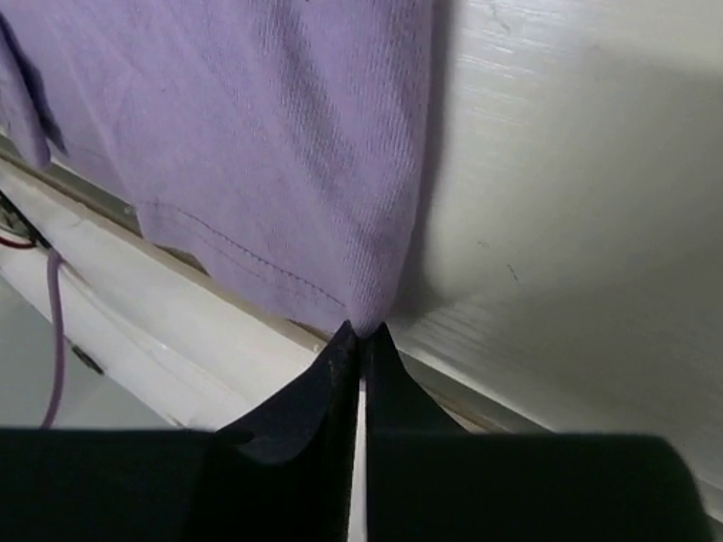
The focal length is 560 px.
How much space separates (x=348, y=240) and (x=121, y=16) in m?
0.068

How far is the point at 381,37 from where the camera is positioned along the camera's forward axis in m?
0.078

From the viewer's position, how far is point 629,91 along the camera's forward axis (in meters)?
0.065

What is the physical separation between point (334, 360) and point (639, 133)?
0.071 metres

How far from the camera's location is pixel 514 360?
0.127 m

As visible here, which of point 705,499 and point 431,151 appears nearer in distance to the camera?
point 431,151

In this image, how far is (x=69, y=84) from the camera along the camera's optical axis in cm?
16.2

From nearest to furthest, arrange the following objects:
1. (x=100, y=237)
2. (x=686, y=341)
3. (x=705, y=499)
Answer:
1. (x=686, y=341)
2. (x=705, y=499)
3. (x=100, y=237)

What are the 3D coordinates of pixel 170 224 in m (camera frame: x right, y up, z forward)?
(-0.060, 0.015, 0.178)

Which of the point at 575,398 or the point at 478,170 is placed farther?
the point at 575,398

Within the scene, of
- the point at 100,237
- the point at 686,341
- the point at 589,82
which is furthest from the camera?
the point at 100,237

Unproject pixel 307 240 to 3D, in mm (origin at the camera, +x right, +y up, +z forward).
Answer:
(-13, 7, 134)

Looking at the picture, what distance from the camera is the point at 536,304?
10.7 cm

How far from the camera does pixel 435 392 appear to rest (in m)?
0.164

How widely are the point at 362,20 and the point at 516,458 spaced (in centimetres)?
6.5

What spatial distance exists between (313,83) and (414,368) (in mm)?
95

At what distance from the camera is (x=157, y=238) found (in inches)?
7.47

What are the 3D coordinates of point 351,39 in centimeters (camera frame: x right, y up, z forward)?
(-0.1, 3.4, 8.2)

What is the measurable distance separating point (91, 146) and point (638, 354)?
17.1 cm

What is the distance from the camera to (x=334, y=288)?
0.463 ft

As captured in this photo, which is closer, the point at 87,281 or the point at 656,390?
the point at 656,390

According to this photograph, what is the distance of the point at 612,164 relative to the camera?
7.4 centimetres
